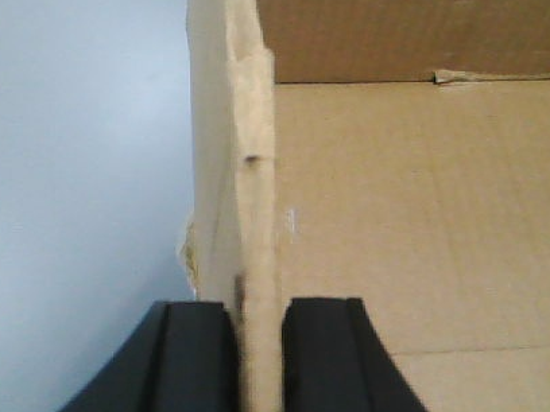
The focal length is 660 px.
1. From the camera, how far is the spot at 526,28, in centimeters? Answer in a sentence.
The spot at 526,28 has a depth from the camera of 33 cm.
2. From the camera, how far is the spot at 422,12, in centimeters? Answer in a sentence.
The spot at 422,12 has a depth from the camera of 31 cm.
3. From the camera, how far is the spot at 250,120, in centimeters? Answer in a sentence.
The spot at 250,120 has a depth from the camera of 10 cm.
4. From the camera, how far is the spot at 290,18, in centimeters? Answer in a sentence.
The spot at 290,18 has a depth from the camera of 31 cm.
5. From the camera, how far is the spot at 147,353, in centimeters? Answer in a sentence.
The spot at 147,353 has a depth from the camera of 9 cm.
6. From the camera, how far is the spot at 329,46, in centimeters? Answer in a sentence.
The spot at 329,46 has a depth from the camera of 32 cm.
